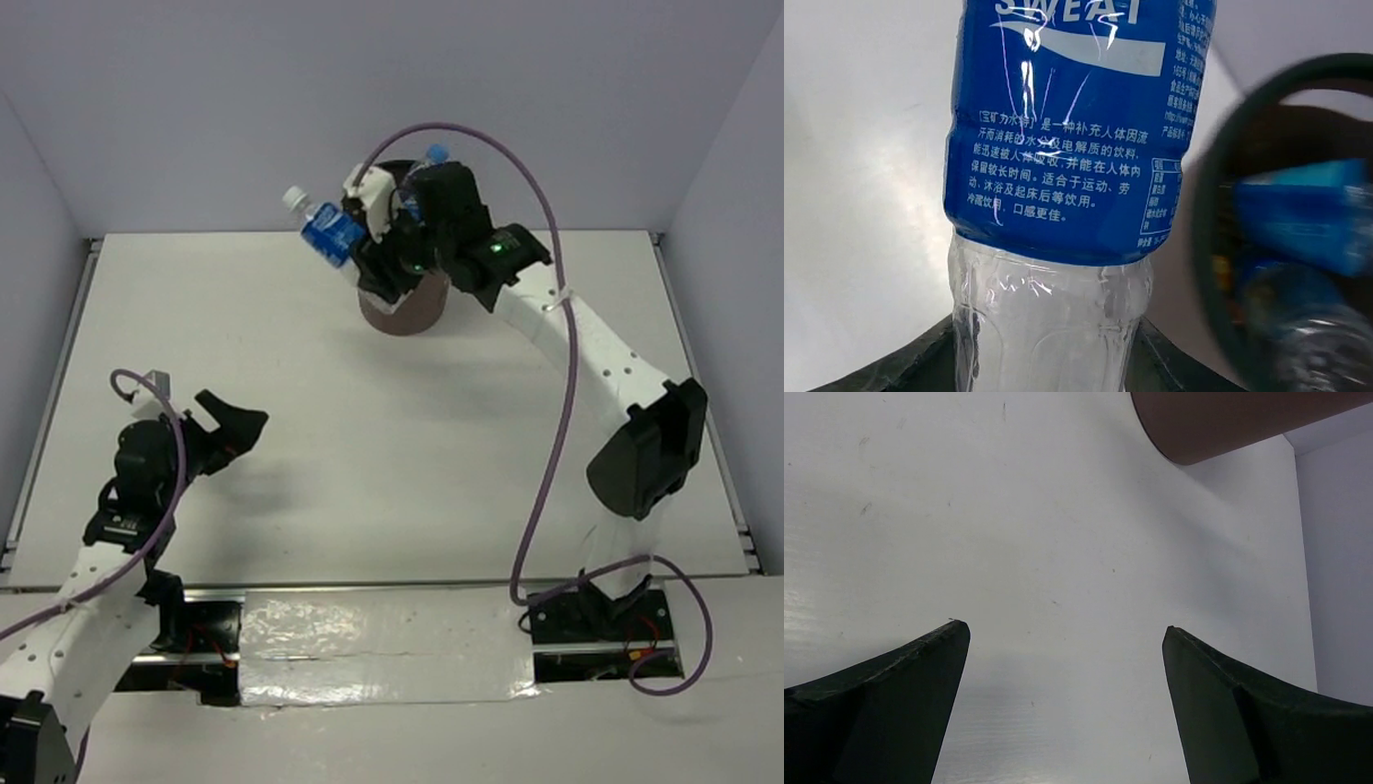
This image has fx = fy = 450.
how much to nudge the hand left or right for the bin seen at 1325,66
A rough figure will do.
=> Right by 13 cm
How far in front of the end effector tip, along its axis, is the bin seen at 1325,66? A rough figure will do.
=> 14 cm
